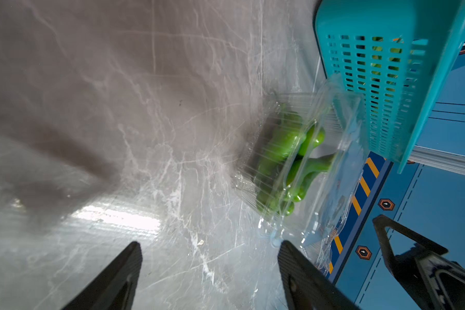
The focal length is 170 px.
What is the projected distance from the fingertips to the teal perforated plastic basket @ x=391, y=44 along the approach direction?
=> 4.1 inches
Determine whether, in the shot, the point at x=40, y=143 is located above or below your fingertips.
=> above
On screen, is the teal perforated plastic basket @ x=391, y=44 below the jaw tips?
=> no
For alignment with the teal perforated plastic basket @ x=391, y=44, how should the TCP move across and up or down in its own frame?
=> 5.9 inches to the right, 3.9 inches up
